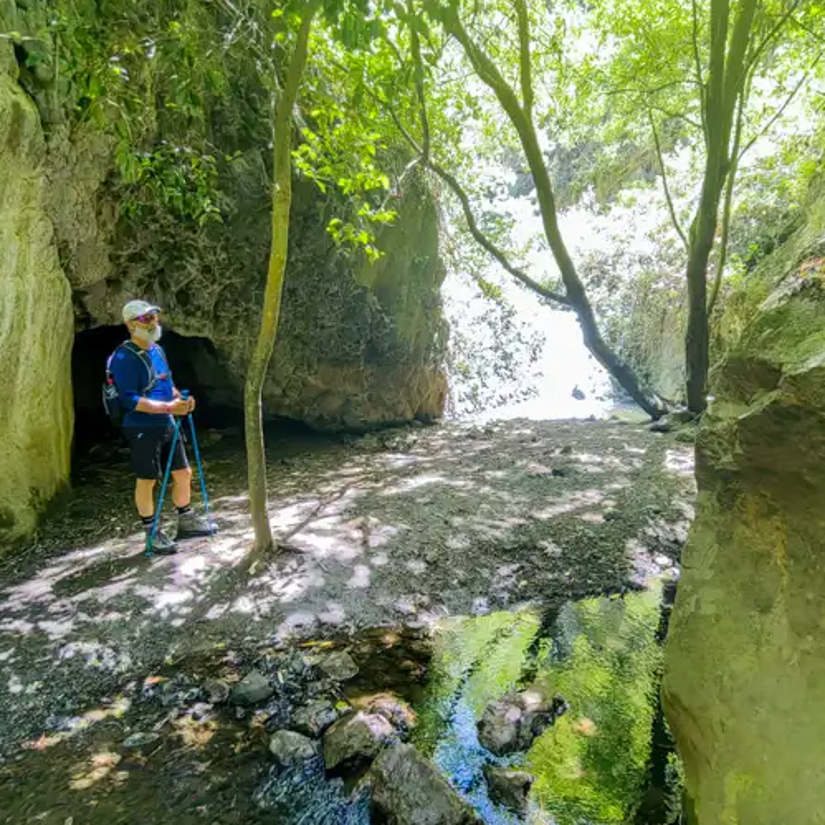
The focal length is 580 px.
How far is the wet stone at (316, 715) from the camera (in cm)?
374.4
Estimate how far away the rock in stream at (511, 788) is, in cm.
320.7
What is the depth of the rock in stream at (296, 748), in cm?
347.3
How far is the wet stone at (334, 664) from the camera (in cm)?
431.6
